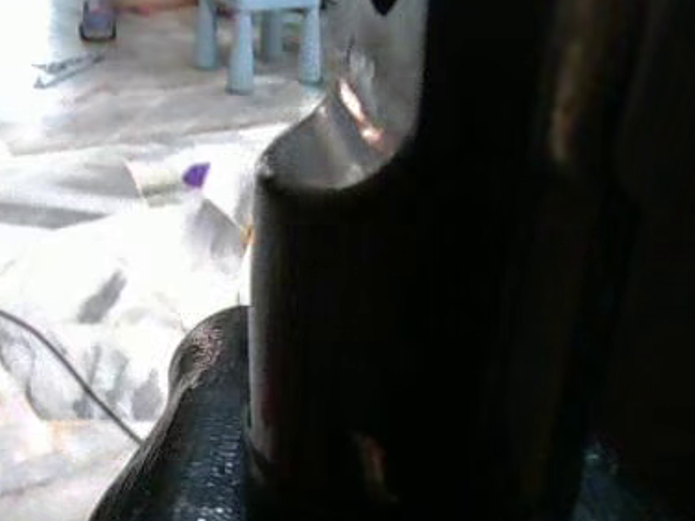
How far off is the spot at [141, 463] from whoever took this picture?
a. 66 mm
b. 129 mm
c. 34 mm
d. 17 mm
a
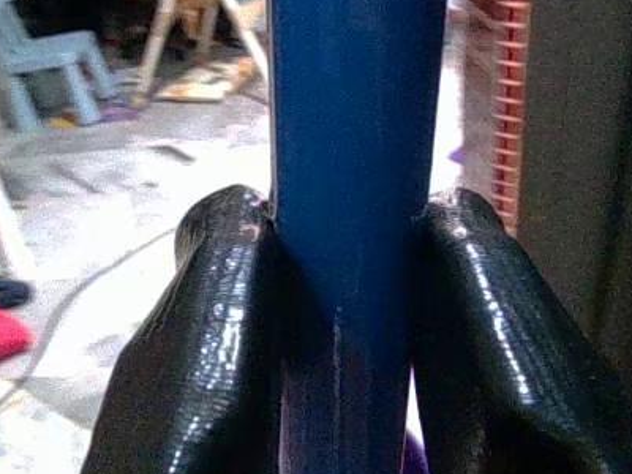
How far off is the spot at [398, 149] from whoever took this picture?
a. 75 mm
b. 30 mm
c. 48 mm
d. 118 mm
a
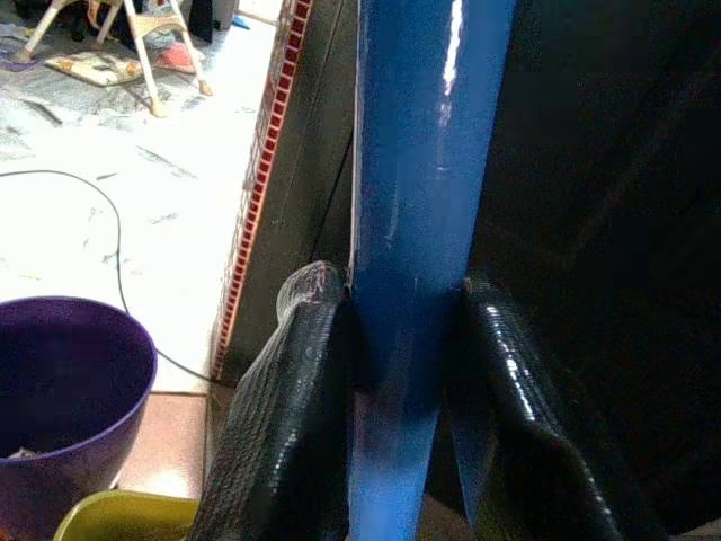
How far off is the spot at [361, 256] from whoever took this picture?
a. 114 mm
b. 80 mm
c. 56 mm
b
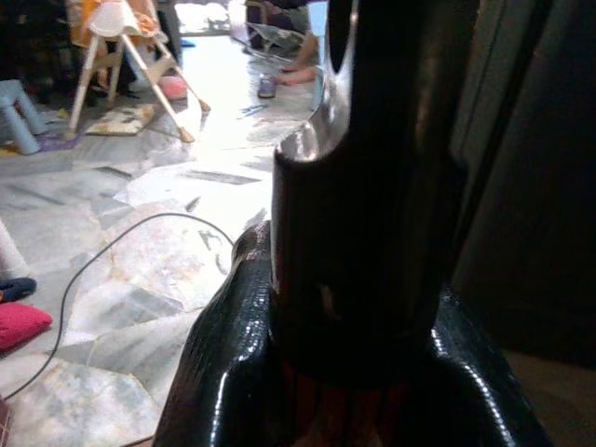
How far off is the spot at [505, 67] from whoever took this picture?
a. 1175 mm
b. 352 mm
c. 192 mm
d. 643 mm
d
